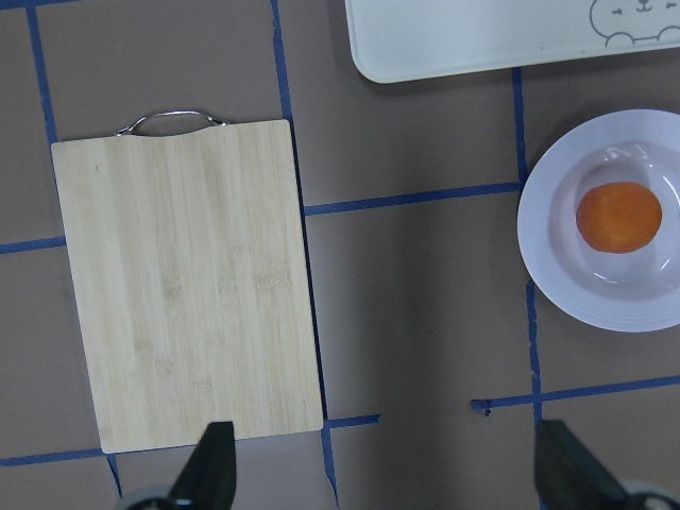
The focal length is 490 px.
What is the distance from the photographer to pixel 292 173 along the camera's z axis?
509 mm

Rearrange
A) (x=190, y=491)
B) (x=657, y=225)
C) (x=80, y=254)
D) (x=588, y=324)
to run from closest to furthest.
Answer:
(x=190, y=491), (x=657, y=225), (x=80, y=254), (x=588, y=324)

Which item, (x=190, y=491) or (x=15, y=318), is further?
(x=15, y=318)

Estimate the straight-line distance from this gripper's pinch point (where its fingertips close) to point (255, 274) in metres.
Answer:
0.377

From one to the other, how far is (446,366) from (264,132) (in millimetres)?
319

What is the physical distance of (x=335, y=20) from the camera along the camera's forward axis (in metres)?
0.498

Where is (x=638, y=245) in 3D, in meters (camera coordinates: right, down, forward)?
(0.282, -0.011, 0.471)

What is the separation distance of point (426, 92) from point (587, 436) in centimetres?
42.5

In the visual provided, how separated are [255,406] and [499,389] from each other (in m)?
0.272

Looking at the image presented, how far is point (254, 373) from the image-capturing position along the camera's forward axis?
53.3 cm

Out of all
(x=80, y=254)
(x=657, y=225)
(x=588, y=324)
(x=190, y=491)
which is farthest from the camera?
(x=588, y=324)

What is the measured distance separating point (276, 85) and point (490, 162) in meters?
0.237

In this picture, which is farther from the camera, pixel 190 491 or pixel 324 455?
pixel 324 455

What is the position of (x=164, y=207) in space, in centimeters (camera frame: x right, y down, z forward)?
(-18.4, -5.1, 50.9)

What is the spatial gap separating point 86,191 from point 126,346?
0.549 ft

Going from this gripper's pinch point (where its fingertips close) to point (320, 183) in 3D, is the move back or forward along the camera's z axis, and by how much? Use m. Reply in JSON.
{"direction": "forward", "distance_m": 0.358}

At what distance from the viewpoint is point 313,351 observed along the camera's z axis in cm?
53.4

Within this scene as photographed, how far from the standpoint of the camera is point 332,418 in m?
0.550

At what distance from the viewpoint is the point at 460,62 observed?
0.506m

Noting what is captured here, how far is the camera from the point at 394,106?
0.511m

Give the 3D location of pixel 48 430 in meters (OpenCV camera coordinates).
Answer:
(-0.325, 0.192, 0.541)

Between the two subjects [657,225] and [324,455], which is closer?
[657,225]

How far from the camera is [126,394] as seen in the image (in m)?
0.531

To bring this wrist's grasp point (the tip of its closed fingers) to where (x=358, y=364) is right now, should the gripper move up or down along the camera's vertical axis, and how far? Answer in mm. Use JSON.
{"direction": "down", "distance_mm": 62}

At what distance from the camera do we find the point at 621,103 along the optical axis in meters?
0.521

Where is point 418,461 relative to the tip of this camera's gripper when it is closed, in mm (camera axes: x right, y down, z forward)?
(73, 175, 399)

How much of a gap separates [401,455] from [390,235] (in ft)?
0.821
